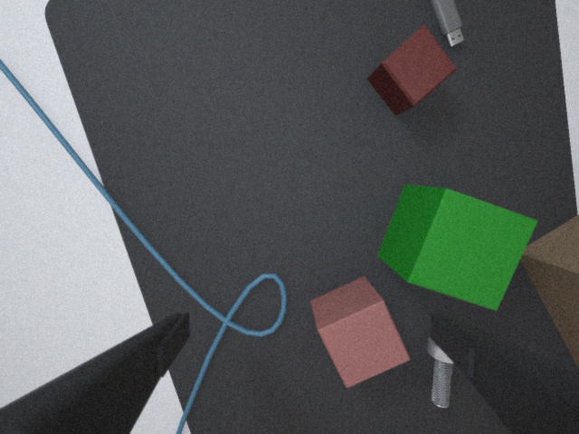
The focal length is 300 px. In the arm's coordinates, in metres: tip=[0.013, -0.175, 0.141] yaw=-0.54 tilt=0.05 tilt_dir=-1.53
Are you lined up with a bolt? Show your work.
Bolt: pixel (441, 375)
Spot straight below the gripper: (302, 284)
Gap right in the image ≈ 0.082 m
Gap up in the image ≈ -0.053 m
Image right, in the arm's axes = (cos(yaw), sin(yaw)) = (cos(-0.54), sin(-0.54)) = (0.858, -0.514)
Image up, in the arm's axes = (-sin(yaw), cos(yaw)) = (0.514, 0.858)
Move = gap right × image right + gap up × image up = 0.082 × (0.858, -0.514) + (-0.053) × (0.514, 0.858) = (0.043, -0.088) m
Goal = tip + move = (0.013, -0.175) + (0.043, -0.088) = (0.056, -0.263) m
Distance to move = √(0.043² + (-0.088)²) = 0.098 m
Lined up (within 0.02 m)? 0.098 ≥ 0.02, so no
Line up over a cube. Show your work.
Cube: pixel (358, 332)
Spot straight below the gripper: (302, 284)
Gap right in the image ≈ 0.026 m
Gap up in the image ≈ -0.012 m
Image right, in the arm's axes = (cos(yaw), sin(yaw)) = (cos(-0.54), sin(-0.54)) = (0.858, -0.514)
Image up, in the arm's axes = (-sin(yaw), cos(yaw)) = (0.514, 0.858)
Move = gap right × image right + gap up × image up = 0.026 × (0.858, -0.514) + (-0.012) × (0.514, 0.858) = (0.016, -0.024) m
Goal = tip + move = (0.013, -0.175) + (0.016, -0.024) = (0.029, -0.199) m
Distance to move = √(0.016² + (-0.024)²) = 0.029 m
Lined up before moving (within 0.02 m)? 0.029 ≥ 0.02, so no
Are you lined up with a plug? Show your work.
Plug: pixel (448, 21)
Spot straight below the gripper: (302, 284)
Gap right in the image ≈ 0.073 m
Gap up in the image ≈ 0.144 m
Image right, in the arm's axes = (cos(yaw), sin(yaw)) = (cos(-0.54), sin(-0.54)) = (0.858, -0.514)
Image up, in the arm's axes = (-sin(yaw), cos(yaw)) = (0.514, 0.858)
Move = gap right × image right + gap up × image up = 0.073 × (0.858, -0.514) + 0.144 × (0.514, 0.858) = (0.137, 0.086) m
Goal = tip + move = (0.013, -0.175) + (0.137, 0.086) = (0.150, -0.089) m
Distance to move = √(0.137² + 0.086²) = 0.162 m
Lined up (within 0.02 m)? 0.162 ≥ 0.02, so no
